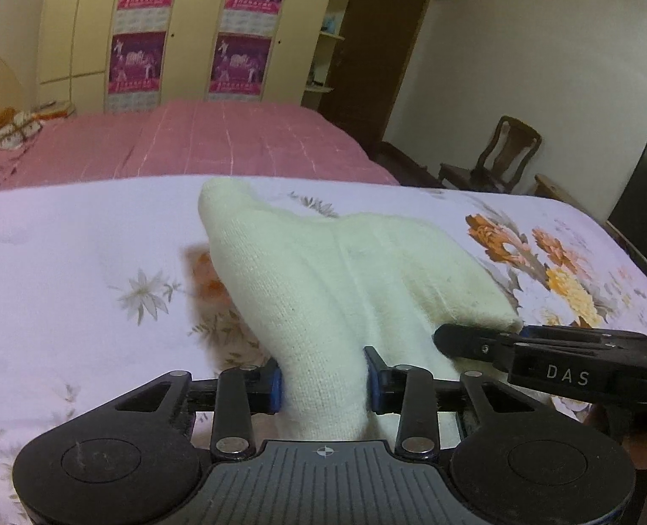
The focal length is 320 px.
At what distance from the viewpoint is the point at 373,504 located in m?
0.044

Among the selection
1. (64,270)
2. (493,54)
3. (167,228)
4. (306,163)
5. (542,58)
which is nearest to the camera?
(64,270)

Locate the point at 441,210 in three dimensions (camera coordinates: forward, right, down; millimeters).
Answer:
(434, 170, -77)

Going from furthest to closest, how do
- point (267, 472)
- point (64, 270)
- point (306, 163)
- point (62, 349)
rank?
point (306, 163), point (64, 270), point (62, 349), point (267, 472)

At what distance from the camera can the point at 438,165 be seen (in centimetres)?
281.4

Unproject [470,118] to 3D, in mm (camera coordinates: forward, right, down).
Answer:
(2396, 1298, -1295)

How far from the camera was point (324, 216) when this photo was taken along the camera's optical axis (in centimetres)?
33.3

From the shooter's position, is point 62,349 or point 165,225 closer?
point 62,349

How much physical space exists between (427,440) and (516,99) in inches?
109.17

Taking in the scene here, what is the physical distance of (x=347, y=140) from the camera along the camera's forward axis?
1.497 metres

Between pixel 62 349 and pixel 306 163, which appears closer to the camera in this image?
pixel 62 349

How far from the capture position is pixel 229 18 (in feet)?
5.399

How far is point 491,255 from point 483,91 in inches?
103.45

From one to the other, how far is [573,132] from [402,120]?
6.274 feet

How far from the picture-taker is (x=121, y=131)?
1.182 metres

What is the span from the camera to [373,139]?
3.362m

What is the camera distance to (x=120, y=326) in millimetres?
172

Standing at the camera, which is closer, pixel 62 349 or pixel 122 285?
pixel 62 349

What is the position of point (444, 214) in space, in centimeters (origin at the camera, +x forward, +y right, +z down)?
(42.7, 17.2, -6.9)

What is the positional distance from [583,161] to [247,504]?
8.193ft

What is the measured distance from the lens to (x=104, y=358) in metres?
0.152

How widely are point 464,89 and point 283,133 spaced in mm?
2042

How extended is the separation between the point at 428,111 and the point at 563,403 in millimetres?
3190
